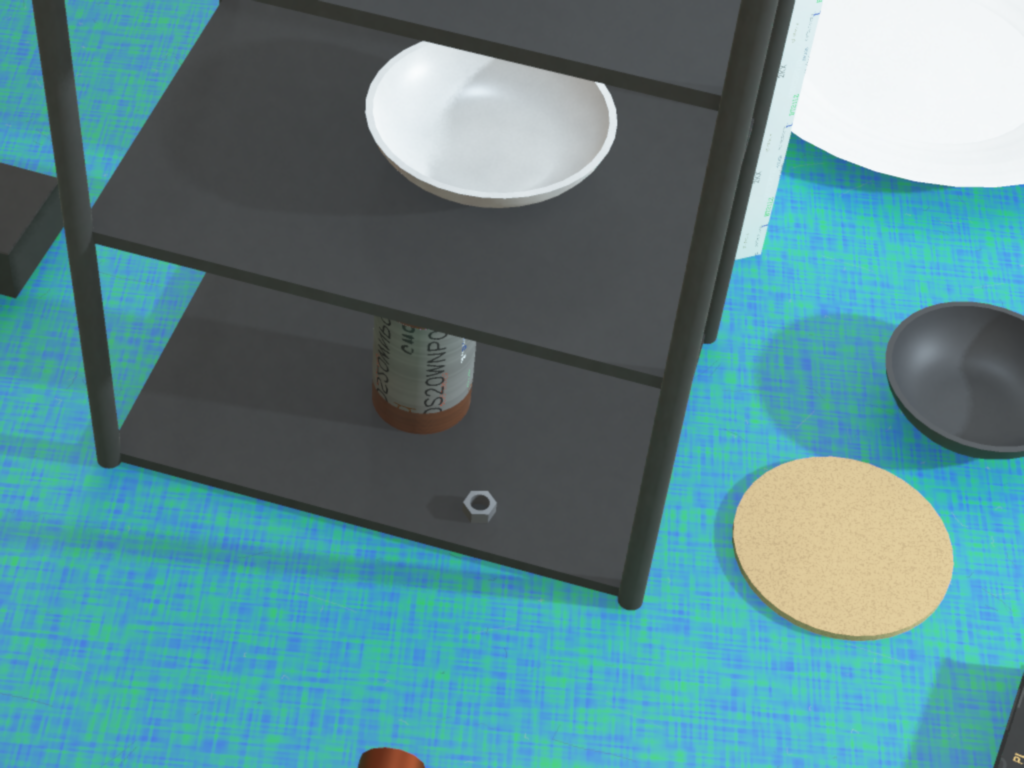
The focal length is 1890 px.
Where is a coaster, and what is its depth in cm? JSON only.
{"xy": [842, 548], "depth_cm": 84.4}
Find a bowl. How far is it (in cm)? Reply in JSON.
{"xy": [487, 126], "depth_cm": 79.4}
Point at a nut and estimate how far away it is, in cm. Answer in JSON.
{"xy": [479, 499], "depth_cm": 83.9}
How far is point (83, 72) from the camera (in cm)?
102.2
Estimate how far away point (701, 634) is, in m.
0.81
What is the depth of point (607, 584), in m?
0.82
